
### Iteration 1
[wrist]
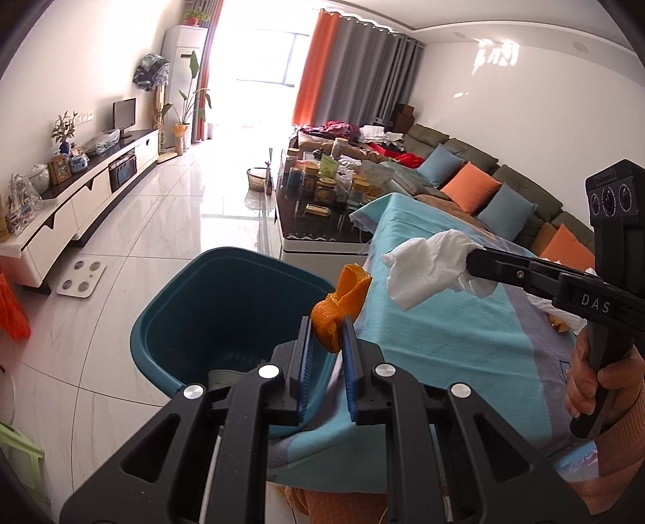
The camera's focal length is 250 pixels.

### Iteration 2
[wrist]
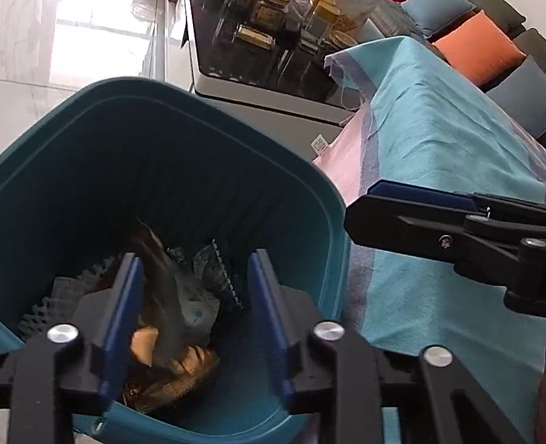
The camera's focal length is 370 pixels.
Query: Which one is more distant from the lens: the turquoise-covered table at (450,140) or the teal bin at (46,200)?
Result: the turquoise-covered table
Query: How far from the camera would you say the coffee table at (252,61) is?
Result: 824 millimeters
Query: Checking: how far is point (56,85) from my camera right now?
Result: 1020 millimeters
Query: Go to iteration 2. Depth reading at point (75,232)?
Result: 245 millimeters
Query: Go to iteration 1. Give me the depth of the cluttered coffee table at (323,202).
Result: 1075 millimeters
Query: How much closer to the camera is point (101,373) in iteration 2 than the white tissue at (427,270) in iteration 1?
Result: 81 millimeters
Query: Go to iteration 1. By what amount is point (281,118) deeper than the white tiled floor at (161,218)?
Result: 1975 millimeters
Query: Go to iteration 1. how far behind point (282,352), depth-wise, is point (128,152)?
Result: 1283 millimeters
